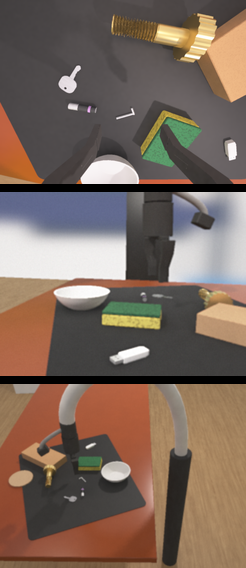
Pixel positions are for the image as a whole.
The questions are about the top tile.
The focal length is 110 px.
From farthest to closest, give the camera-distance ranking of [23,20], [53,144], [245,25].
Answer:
1. [53,144]
2. [23,20]
3. [245,25]

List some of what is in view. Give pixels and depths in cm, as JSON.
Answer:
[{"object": "plug", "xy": [230, 149], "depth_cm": 20.4}, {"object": "bowl", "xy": [110, 171], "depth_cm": 24.0}, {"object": "sponge", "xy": [179, 129], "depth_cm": 16.8}, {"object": "bolt", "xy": [172, 35], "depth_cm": 11.3}, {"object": "hex key", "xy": [126, 115], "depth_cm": 18.6}, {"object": "battery", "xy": [82, 107], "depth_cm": 17.5}]

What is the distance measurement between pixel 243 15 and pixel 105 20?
156mm

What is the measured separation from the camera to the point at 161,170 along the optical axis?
242 mm

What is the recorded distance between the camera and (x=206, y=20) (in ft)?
0.333

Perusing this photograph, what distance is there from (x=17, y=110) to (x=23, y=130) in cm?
4.5

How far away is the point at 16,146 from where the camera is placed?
22.6cm

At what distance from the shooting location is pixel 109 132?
20.5cm

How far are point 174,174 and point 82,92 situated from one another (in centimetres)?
27.0

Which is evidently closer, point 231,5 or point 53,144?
point 231,5

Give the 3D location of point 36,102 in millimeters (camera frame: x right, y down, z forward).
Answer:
(-147, 17, 184)

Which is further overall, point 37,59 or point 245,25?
point 37,59

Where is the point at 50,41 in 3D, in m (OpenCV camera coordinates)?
(-0.100, -0.070, 0.149)

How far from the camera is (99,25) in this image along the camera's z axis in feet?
0.461

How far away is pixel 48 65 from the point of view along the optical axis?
0.527 feet

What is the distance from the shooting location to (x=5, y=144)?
0.224 metres

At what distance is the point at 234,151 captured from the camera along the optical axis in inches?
8.10

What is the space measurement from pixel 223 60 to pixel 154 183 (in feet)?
0.972
